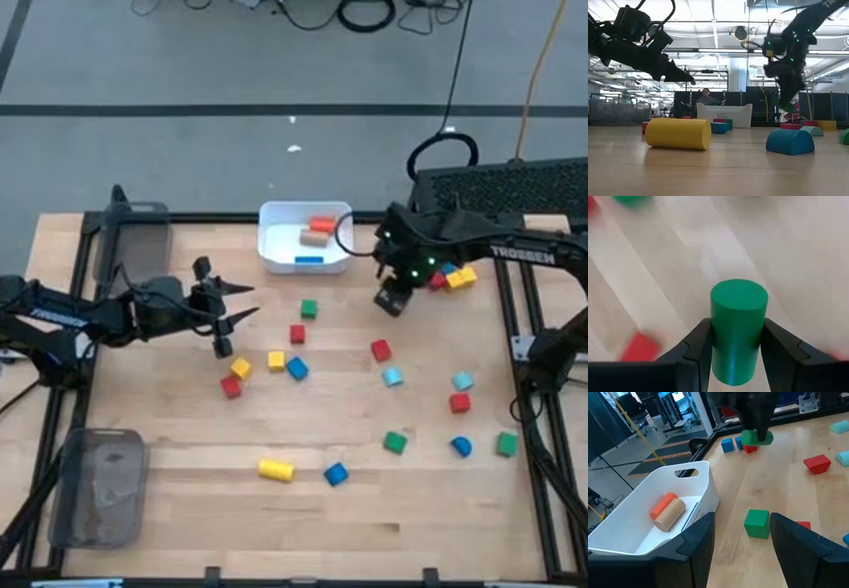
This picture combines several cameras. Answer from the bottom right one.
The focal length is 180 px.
Q: Tell me which way, left or right, the TCP should go for the green cube located at column 756, row 523. Tell me briefly.
A: Right for the green cube located at column 756, row 523.
Q: How far should the end effector advance along its axis to be level with the bin located at column 710, row 495? No need to be exact. Tell me briefly.
A: 192 millimetres along the approach axis.
Q: Find: distance between gripper tips and the orange block located at column 663, row 502. No need to be exact. Use a full sentence.
A: The orange block located at column 663, row 502 is 277 millimetres away.
